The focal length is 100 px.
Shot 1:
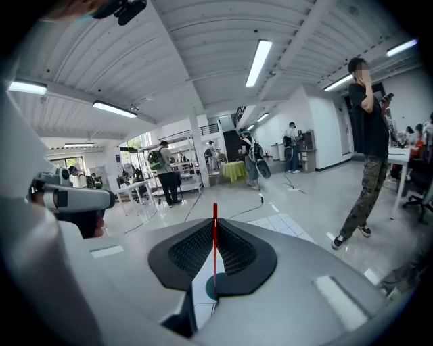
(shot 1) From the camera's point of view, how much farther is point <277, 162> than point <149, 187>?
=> 2.4 ft
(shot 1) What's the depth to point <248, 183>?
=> 9.5 ft
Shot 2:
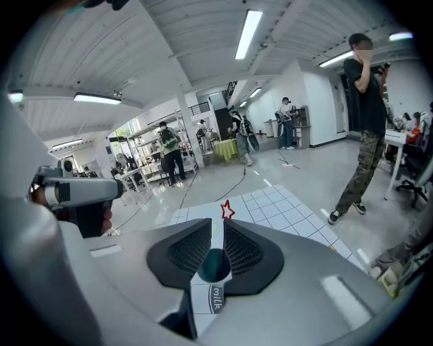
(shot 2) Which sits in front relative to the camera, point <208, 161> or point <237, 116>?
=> point <237, 116>
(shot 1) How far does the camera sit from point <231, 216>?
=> 5.3 ft
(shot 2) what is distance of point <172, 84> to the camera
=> 7.8 ft
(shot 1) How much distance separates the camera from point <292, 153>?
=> 9.3 ft
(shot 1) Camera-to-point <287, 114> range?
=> 10.6 ft
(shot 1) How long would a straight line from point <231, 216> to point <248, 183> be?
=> 4.8 ft
